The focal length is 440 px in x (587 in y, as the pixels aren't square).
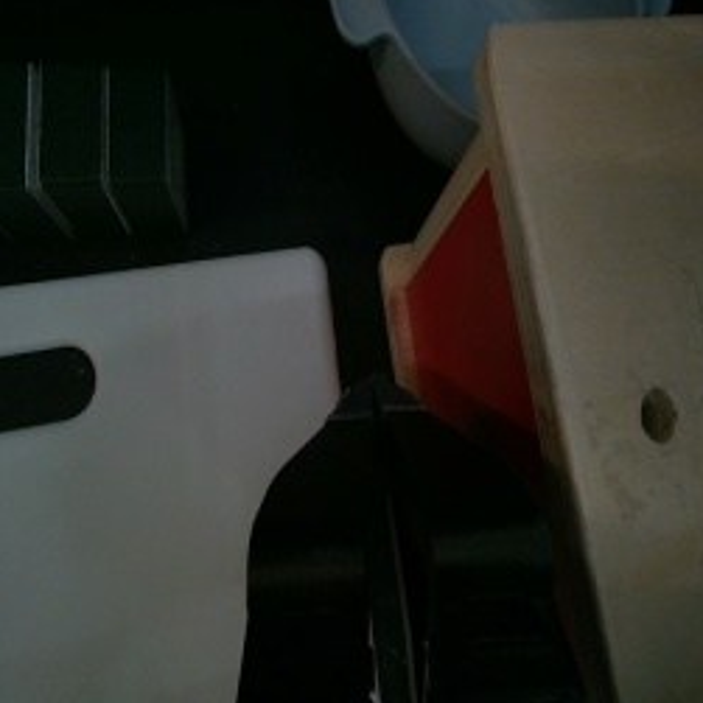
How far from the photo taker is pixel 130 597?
6.80 inches

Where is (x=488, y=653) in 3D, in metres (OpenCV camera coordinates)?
(0.021, 0.034, 0.066)

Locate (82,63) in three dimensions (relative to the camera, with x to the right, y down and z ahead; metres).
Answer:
(-0.131, -0.105, 0.209)

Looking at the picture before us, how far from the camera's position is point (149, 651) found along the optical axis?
0.172m

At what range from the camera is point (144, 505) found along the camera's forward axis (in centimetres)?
18.1

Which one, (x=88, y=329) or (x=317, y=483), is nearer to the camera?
(x=317, y=483)

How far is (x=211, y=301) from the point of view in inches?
7.85

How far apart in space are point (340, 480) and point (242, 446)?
0.117m

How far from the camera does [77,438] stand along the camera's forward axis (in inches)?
7.08

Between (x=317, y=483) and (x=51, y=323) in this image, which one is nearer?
(x=317, y=483)

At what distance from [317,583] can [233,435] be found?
0.131m

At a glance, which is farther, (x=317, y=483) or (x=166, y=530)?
(x=166, y=530)

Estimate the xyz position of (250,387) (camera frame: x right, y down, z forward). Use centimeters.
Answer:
(-4.5, 1.2, 19.7)

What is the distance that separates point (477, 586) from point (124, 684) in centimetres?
16.1

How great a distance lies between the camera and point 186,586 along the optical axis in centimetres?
17.9

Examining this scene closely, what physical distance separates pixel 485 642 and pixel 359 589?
0.020 meters

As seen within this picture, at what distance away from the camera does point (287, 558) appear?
71 millimetres

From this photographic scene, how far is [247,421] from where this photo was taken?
0.195 metres

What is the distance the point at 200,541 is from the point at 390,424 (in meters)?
0.114

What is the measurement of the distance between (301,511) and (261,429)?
123 millimetres

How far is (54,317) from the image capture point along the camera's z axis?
185 millimetres
